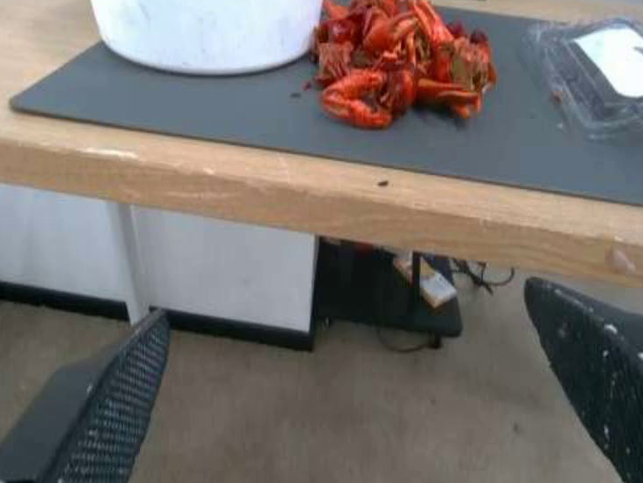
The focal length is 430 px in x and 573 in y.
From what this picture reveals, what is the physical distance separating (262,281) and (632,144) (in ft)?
3.030

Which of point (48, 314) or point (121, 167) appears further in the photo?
point (48, 314)

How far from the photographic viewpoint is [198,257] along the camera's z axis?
1.120m

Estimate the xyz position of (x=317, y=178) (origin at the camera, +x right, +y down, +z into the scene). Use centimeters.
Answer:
(-0.2, -2.5, 23.3)

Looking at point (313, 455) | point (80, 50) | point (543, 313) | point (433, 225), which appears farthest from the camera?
point (313, 455)

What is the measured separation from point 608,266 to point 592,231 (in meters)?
0.016

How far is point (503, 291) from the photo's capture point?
148.7 cm

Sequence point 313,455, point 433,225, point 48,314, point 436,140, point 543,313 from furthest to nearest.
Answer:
1. point 48,314
2. point 313,455
3. point 436,140
4. point 433,225
5. point 543,313

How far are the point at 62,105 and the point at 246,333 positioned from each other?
95.6cm

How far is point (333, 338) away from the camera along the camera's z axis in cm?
123.7

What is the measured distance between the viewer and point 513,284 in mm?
1522

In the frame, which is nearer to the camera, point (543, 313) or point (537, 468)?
point (543, 313)

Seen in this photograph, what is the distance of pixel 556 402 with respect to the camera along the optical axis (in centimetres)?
115.8

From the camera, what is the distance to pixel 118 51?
32.6 centimetres

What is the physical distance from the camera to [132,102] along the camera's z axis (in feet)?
0.913

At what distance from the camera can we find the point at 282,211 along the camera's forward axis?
0.231 m

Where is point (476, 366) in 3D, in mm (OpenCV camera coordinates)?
(439, 268, 1215)

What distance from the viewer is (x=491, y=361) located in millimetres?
1240

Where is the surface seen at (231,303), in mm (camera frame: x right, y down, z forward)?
(-248, 130, 1177)

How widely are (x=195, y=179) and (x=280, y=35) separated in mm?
139

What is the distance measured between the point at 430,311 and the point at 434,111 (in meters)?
1.041

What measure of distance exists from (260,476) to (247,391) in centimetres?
19.4

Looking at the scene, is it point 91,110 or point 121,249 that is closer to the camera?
point 91,110
